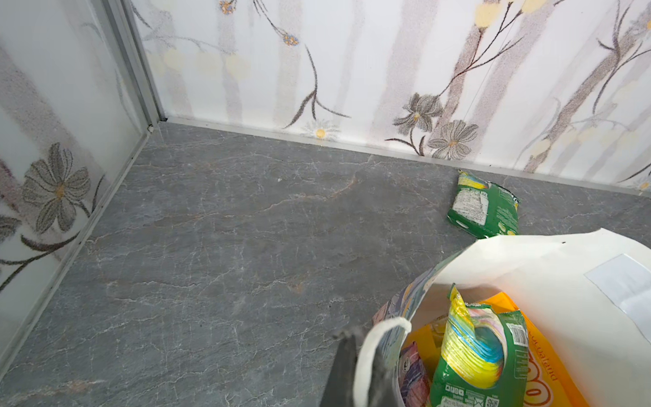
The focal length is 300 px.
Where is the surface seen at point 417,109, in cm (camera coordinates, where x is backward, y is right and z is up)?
(-57.5, 18.5, 17.6)

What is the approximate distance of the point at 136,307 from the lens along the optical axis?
1.334 feet

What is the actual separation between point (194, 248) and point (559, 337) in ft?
1.481

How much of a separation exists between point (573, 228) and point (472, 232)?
251mm

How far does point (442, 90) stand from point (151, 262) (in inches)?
21.03

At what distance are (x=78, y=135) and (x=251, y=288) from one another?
0.312 metres

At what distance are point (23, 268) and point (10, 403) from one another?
138 millimetres

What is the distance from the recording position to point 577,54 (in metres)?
0.469

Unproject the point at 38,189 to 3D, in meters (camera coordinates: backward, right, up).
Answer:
(-0.418, -0.347, 0.019)

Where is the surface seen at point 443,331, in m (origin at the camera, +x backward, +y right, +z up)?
(-0.270, 0.107, -0.106)

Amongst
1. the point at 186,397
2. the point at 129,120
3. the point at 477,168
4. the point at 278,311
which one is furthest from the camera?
the point at 477,168

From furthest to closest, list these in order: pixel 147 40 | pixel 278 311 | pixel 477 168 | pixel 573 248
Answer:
pixel 477 168, pixel 147 40, pixel 278 311, pixel 573 248

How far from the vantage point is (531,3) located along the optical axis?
0.419m

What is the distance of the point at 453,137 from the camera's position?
2.025ft

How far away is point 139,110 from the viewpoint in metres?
0.567

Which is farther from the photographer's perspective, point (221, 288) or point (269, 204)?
point (269, 204)

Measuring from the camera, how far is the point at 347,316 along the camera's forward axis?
0.426 m

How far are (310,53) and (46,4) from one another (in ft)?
1.061

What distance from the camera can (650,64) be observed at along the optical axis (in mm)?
469

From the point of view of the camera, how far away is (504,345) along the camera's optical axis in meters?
0.247

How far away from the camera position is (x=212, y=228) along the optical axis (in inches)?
18.74

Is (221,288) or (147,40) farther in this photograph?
(147,40)
